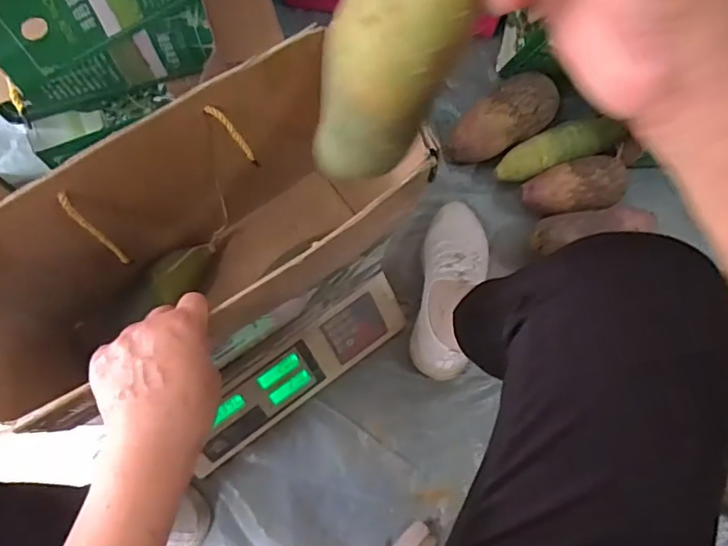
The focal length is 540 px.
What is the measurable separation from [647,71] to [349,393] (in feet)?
1.908

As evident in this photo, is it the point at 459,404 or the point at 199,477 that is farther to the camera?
the point at 459,404

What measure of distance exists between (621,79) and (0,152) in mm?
852

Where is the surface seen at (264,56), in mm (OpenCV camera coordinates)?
(-77, -166, 420)

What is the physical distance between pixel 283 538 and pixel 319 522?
0.049m

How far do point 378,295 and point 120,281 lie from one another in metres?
0.308

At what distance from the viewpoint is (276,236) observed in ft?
2.143

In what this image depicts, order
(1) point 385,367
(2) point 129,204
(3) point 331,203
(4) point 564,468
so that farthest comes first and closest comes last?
1. (1) point 385,367
2. (3) point 331,203
3. (2) point 129,204
4. (4) point 564,468

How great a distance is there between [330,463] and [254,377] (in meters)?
0.156

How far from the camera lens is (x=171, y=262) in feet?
1.874

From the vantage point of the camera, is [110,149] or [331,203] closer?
[110,149]

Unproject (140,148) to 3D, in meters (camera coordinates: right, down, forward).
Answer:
(-0.180, -0.099, 0.429)

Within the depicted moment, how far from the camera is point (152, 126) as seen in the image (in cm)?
41.2

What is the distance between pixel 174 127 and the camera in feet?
1.406

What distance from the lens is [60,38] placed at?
465mm

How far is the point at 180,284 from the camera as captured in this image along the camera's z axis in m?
0.582

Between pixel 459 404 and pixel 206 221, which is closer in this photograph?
pixel 206 221

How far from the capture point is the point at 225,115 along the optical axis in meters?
0.447

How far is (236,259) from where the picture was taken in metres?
0.646

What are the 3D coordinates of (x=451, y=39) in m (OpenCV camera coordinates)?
(0.034, -0.092, 0.220)

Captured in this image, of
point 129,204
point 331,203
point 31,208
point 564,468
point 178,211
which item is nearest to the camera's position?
point 564,468

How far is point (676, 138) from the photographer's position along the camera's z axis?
20.0 centimetres

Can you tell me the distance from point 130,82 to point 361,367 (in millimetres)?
458
